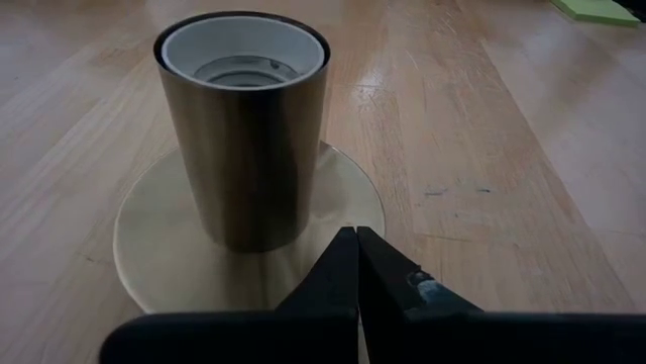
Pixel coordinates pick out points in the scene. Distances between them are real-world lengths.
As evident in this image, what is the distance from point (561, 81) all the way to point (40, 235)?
0.42 meters

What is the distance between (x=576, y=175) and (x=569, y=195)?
0.081 feet

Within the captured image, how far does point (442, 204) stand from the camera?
0.19 metres

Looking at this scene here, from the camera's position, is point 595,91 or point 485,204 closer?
point 485,204

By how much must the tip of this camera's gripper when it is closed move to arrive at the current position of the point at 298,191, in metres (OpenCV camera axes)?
(-0.021, -0.016, 0.020)

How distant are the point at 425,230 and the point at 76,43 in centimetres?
31.1

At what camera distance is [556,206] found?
0.20 metres

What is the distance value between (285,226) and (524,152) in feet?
0.64

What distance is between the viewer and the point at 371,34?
0.35 m

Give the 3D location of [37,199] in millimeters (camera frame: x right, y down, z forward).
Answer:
(-148, 8, 166)

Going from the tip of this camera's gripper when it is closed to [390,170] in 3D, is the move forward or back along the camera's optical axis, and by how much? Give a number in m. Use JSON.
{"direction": "forward", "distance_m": 0.100}

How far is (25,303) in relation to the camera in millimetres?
134

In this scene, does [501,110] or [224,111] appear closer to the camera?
[224,111]

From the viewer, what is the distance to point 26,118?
0.668ft

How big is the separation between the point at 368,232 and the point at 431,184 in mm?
120

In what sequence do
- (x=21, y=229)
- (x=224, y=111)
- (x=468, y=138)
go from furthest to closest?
(x=468, y=138) → (x=21, y=229) → (x=224, y=111)

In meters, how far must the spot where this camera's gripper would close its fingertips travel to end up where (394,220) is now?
0.08

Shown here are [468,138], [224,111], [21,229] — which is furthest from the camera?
[468,138]

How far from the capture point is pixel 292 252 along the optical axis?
142 millimetres

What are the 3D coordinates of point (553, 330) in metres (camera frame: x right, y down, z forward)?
(0.025, 0.016, 0.035)

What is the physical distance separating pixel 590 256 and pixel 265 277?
17.7 cm

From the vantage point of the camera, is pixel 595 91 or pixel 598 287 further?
pixel 595 91

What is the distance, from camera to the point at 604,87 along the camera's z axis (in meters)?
0.32

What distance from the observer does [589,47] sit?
38.9cm

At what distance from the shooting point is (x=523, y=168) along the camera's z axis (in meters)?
0.22

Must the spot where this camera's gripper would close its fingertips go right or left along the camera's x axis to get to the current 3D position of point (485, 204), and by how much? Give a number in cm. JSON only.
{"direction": "right", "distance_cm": 8.6}

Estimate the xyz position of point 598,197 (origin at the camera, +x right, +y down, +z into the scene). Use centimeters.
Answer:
(17.7, 0.9, 21.0)
